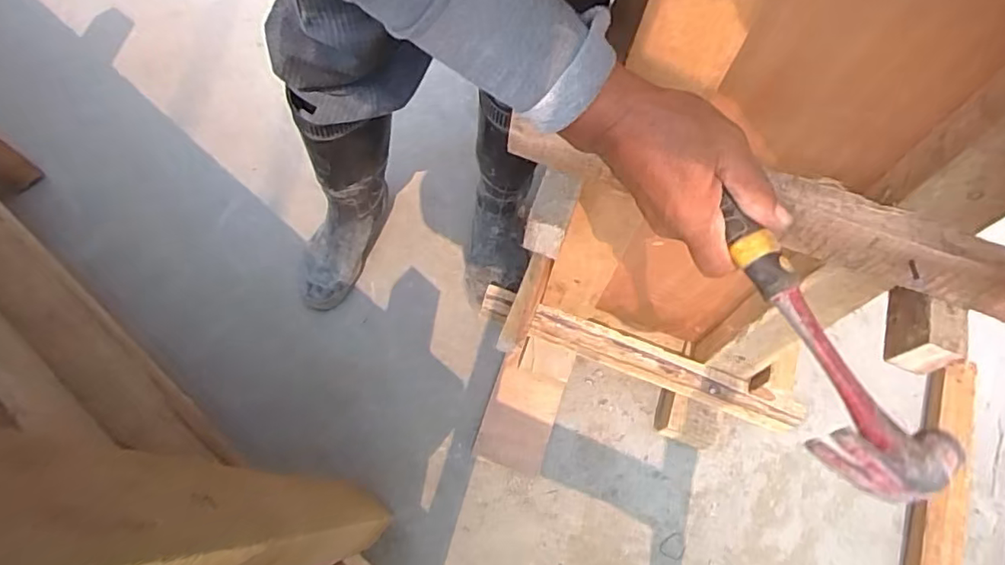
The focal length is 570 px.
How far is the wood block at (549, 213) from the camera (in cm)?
51.5
